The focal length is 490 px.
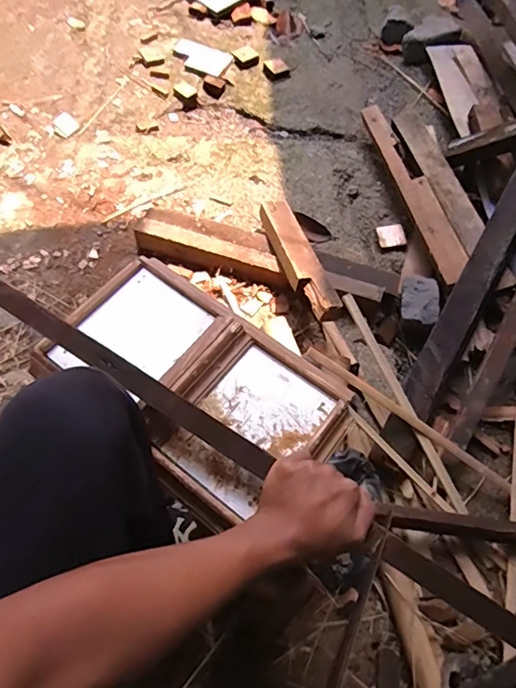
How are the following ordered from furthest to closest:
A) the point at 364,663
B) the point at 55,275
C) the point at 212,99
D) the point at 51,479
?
the point at 212,99, the point at 55,275, the point at 364,663, the point at 51,479

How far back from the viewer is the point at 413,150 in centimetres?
113.9

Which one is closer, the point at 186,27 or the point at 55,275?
the point at 55,275

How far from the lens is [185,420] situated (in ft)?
1.787

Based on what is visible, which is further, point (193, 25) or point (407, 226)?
point (193, 25)

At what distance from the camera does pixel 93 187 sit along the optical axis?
1172mm

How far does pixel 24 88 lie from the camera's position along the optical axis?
1372mm

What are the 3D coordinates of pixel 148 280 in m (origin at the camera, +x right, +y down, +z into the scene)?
(-0.154, -0.090, 0.688)

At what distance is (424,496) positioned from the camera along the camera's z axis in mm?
820

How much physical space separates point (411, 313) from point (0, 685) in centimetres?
86.6

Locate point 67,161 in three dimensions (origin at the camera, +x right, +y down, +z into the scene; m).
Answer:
(-0.479, -0.457, 1.224)

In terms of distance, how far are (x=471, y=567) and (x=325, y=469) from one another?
460 mm

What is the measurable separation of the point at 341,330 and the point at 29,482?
702 mm

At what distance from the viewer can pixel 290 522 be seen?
0.468 meters

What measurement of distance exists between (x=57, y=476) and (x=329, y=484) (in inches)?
9.87

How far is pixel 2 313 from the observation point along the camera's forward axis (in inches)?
39.13

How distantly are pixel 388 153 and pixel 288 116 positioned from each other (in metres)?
0.342

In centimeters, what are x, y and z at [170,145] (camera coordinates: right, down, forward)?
(-22.7, -51.3, 126.4)

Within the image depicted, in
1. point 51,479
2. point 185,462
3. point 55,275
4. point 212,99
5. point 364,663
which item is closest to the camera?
point 51,479

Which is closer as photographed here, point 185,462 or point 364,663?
point 185,462

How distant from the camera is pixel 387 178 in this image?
121.5cm

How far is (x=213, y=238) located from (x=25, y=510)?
2.436 ft

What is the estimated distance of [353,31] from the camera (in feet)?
5.016
